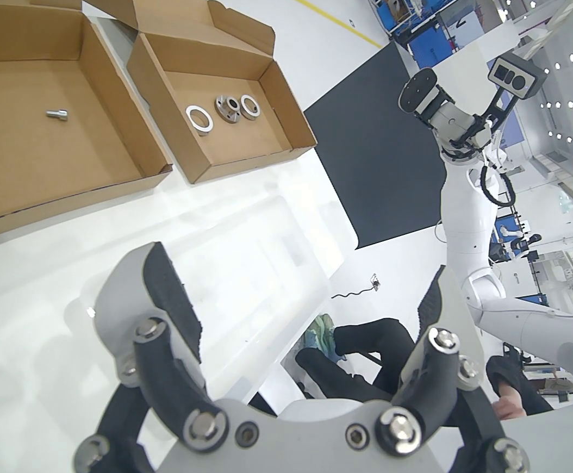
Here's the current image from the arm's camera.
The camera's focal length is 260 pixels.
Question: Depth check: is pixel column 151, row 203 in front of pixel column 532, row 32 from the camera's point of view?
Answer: yes

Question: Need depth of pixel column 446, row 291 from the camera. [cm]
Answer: Pixel column 446, row 291 appears at a camera distance of 9.9 centimeters.

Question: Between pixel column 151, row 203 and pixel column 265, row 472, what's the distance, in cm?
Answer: As the crow flies, pixel column 151, row 203 to pixel column 265, row 472 is 39.2 centimeters.

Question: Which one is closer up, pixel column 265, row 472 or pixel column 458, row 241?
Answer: Of pixel column 265, row 472 and pixel column 458, row 241, the camera is closer to pixel column 265, row 472.

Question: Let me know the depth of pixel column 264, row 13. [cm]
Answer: Pixel column 264, row 13 is at a depth of 236.5 centimeters.

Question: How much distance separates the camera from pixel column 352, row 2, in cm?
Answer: The range from the camera to pixel column 352, row 2 is 447.2 centimeters.

